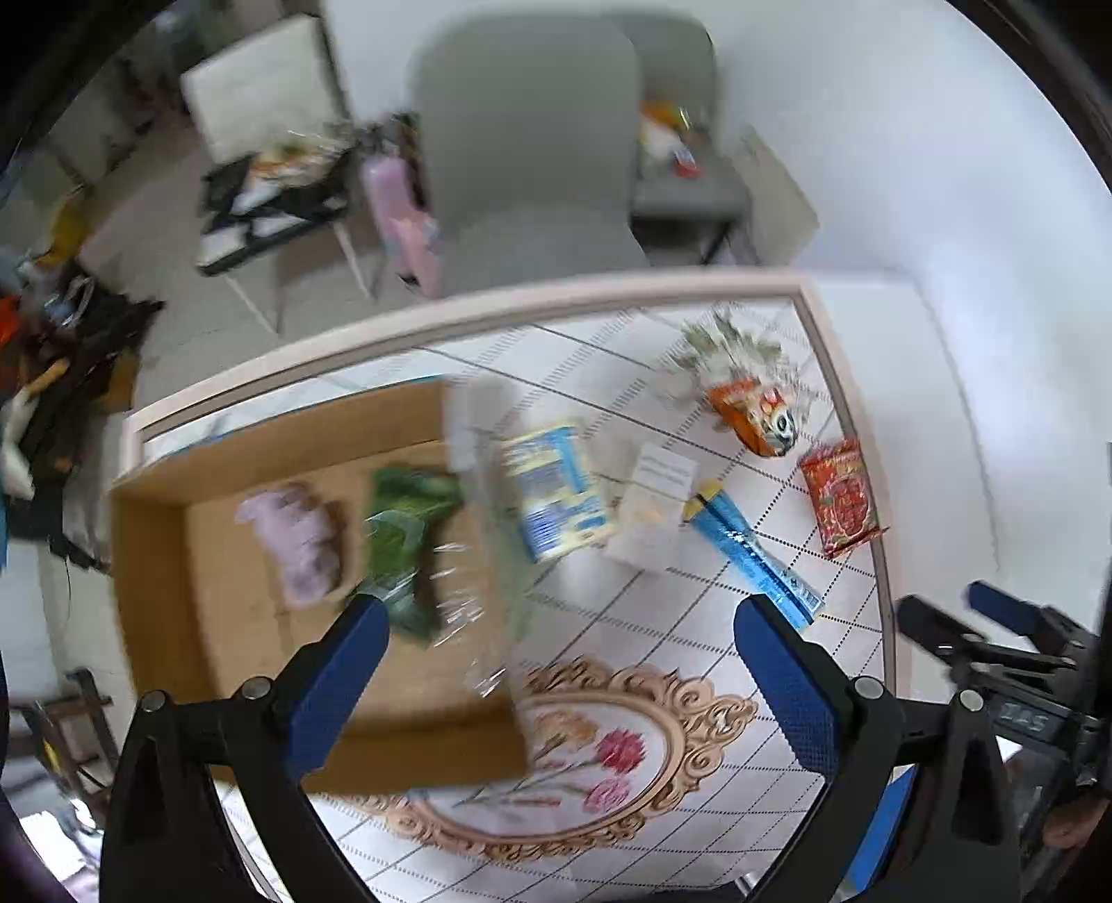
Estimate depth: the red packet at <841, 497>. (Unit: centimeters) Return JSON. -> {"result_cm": 35.6}
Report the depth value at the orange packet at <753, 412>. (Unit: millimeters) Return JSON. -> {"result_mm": 343}
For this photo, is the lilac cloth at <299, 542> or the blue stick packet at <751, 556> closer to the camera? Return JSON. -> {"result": "lilac cloth"}
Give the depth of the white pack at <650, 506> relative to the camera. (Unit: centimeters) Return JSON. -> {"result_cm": 35.5}
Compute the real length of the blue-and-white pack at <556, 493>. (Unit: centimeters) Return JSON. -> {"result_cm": 9.3}
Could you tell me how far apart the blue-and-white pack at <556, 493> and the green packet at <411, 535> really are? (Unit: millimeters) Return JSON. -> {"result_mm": 109}
